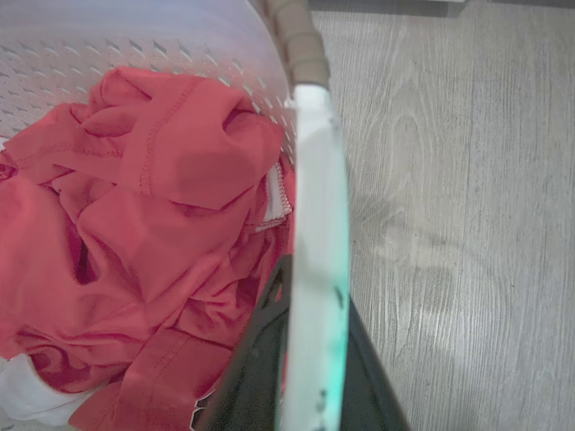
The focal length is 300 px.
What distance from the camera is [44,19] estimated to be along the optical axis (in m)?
0.138

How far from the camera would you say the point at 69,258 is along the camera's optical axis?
0.163m

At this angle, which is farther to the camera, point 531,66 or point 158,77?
point 531,66

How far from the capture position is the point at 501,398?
0.913 ft

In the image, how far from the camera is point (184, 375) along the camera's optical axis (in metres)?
0.155

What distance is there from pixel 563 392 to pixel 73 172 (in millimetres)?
453

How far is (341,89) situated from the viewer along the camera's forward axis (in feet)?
1.110

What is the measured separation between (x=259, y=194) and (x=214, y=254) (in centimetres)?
3.9

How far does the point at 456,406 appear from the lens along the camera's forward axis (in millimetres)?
283

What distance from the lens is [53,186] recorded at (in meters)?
0.171

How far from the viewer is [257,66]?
0.412 feet

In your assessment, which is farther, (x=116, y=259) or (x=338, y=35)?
(x=338, y=35)

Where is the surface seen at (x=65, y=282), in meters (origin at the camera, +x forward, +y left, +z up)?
(0.160, 0.118, -0.036)

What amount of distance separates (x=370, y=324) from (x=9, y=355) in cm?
28.6

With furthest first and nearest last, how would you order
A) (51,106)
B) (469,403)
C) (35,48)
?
(469,403) → (51,106) → (35,48)

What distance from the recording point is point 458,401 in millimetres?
284

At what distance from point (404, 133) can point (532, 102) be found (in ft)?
0.479

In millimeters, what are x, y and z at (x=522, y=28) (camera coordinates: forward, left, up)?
(317, -272, 217)

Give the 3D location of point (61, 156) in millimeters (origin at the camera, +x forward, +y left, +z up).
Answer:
(160, 121, 32)

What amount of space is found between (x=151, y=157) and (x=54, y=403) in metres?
0.155

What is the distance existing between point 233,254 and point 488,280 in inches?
10.72

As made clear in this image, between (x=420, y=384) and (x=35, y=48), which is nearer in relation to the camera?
(x=35, y=48)

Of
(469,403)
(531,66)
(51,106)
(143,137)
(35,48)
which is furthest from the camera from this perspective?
(531,66)
